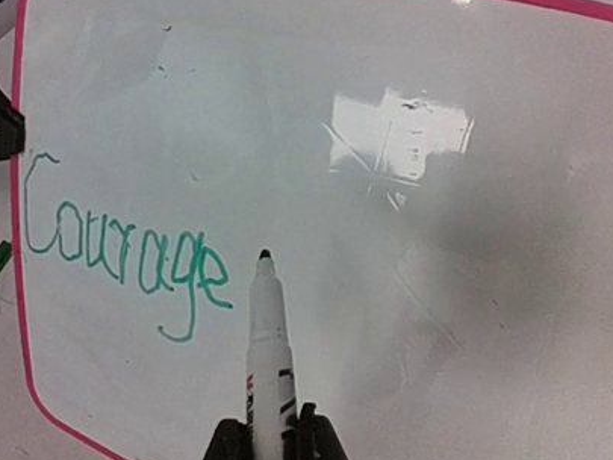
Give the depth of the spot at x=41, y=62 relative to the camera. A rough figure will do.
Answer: 22 centimeters
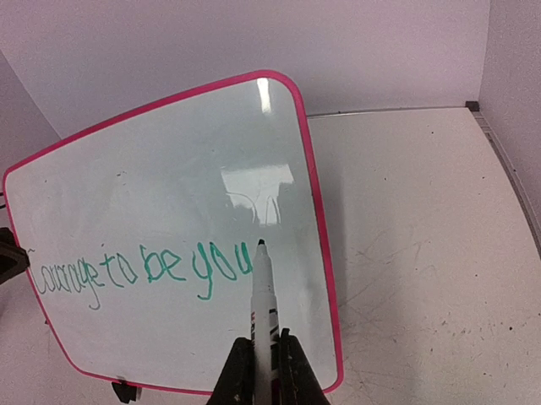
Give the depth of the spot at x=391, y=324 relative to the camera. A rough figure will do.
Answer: 28 centimeters
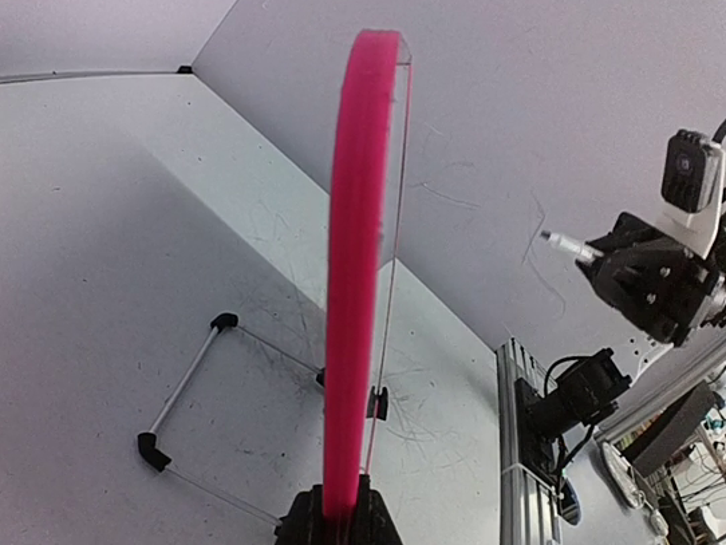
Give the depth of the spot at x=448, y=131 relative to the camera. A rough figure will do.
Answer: 67 centimeters
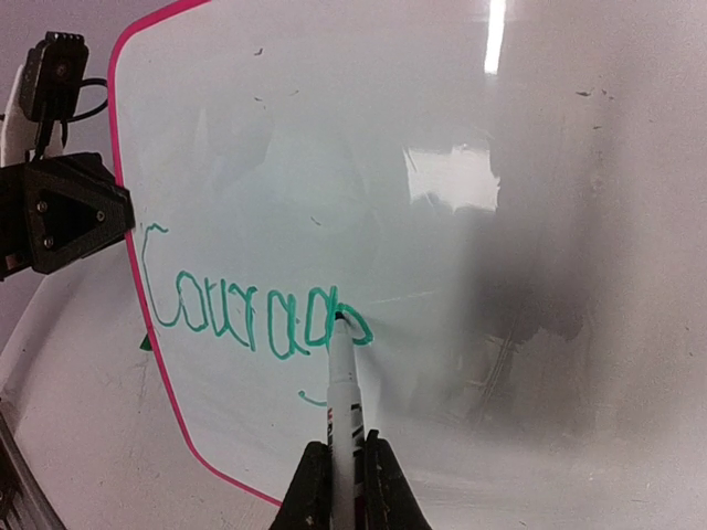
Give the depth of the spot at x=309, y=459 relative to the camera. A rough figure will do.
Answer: 8 centimeters
